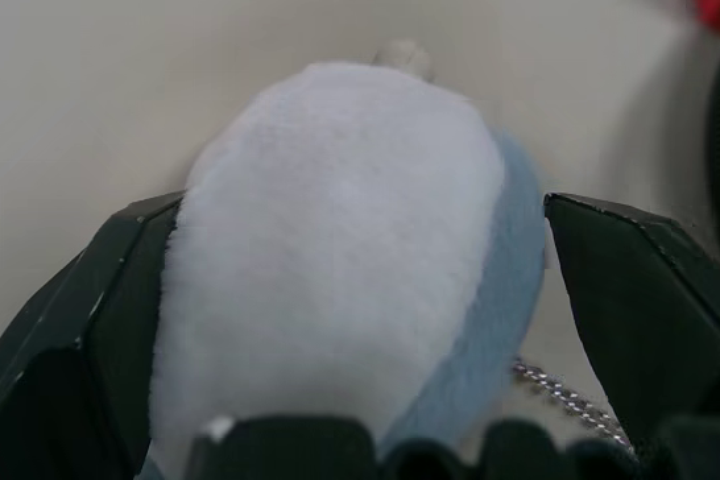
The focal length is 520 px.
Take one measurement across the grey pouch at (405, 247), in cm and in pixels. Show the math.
True span ≈ 6.7 cm
Endpoints: (162, 278), (545, 230)
Span in pixels = √((545 − 162)² + (278 − 230)²) = 386 px
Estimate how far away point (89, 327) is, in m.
0.06
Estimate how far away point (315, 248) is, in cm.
7.8
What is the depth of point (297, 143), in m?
0.09
